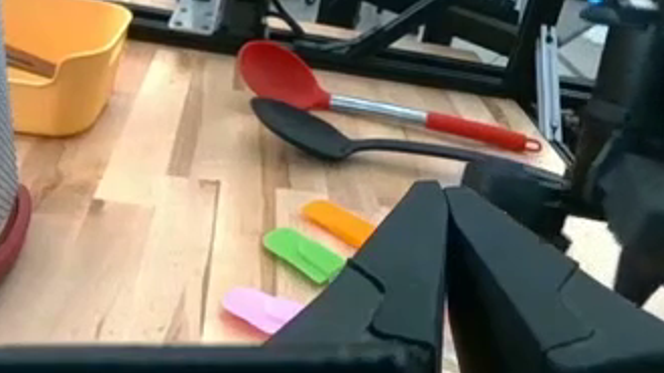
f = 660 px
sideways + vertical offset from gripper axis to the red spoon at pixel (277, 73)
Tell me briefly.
Shift 9.9 cm left and 11.0 cm down.
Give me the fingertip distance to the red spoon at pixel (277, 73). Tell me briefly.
Distance is 44.2 cm.
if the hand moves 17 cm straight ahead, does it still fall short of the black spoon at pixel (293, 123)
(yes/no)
Yes
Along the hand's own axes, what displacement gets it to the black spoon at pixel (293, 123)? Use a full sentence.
The gripper should go 7.9 cm left, 13.2 cm down and 36.0 cm forward.
